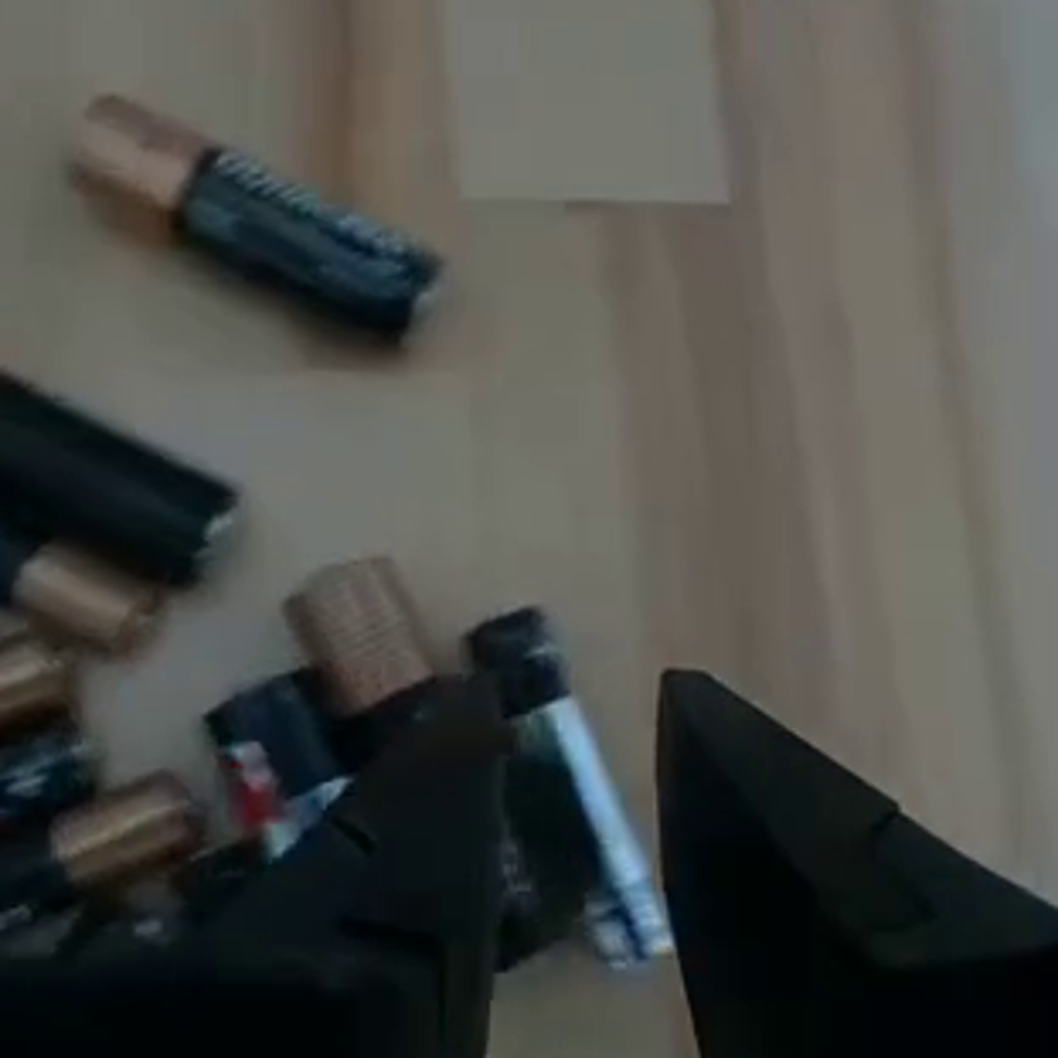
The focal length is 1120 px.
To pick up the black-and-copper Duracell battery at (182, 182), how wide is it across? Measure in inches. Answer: 0.5
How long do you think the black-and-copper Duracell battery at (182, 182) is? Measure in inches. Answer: 1.9
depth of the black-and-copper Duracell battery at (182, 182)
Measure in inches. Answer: 5.4
